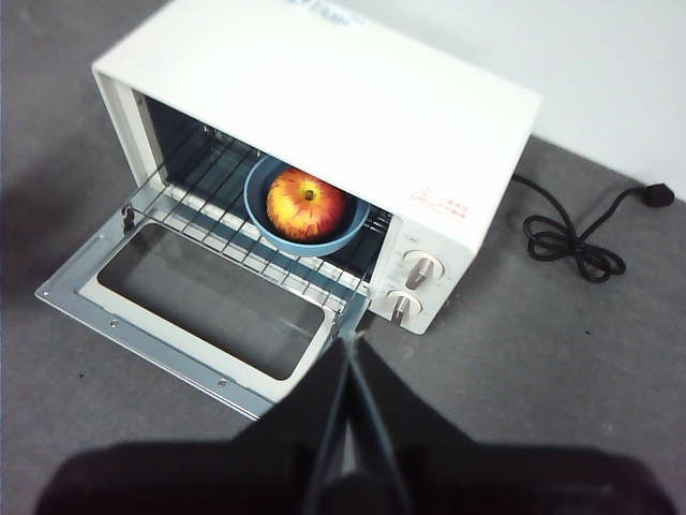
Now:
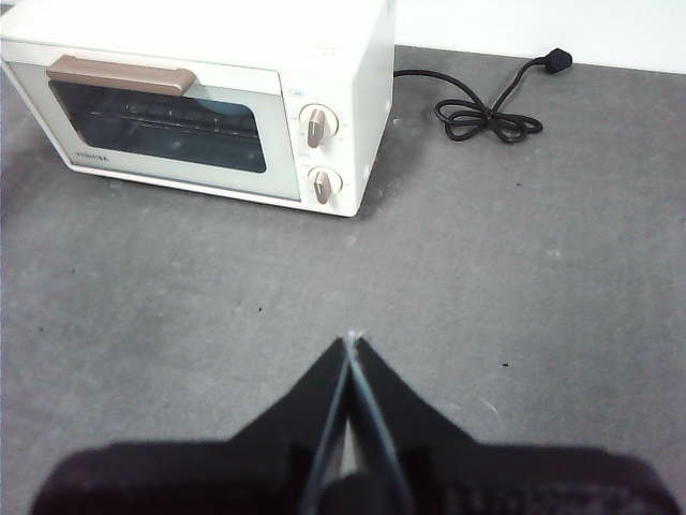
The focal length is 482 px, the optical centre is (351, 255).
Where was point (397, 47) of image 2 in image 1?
hidden
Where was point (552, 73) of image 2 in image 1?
[649, 206]
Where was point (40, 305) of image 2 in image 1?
[85, 345]
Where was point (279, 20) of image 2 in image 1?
[412, 149]
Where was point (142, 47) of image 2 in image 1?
[264, 146]
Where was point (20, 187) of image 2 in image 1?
[85, 193]
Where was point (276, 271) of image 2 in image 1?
hidden
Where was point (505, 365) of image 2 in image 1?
out of view
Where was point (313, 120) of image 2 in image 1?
[420, 270]
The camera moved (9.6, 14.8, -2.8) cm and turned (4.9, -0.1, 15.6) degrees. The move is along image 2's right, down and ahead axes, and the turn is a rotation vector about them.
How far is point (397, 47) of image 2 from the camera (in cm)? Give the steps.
Match in image 1: hidden, so can't triangulate
Depth ~ 78.8 cm
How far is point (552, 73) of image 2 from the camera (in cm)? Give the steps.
Match in image 1: (649, 206)
Lens distortion: small
With the camera's turn undone = (649, 206) rotated by (-4.9, 0.1, -15.6) degrees = (628, 169)
Disparity in y = 169 - 73 = 96 px
Pixels from centre = 169 - 255 = -86 px
Depth = (focal length * move down - pixels from centre * move ahead) / disparity = (482 * 14.8 - (-86) * (-2.8)) / 96 = (7133.6 - 240.8) / 96 = 6892.8 / 96 = 71.8 cm
